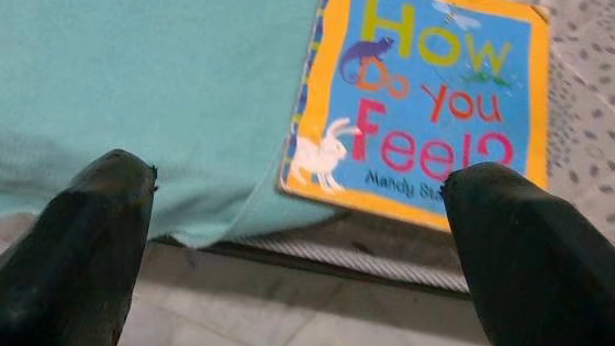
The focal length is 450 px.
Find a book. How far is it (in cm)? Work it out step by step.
Pixel: (424, 93)
Edge pixels: (304, 74), (545, 133)
Apparent size = sqrt((545 - 304)**2 + (133 - 74)**2) = 248 px
Physical size ~ 14.4 cm
Depth = focal length * physical size / apparent size = 450 * 14.4 / 248 = 26.1 cm
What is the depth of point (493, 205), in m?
0.080
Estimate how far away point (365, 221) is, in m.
0.281
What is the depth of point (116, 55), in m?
0.275
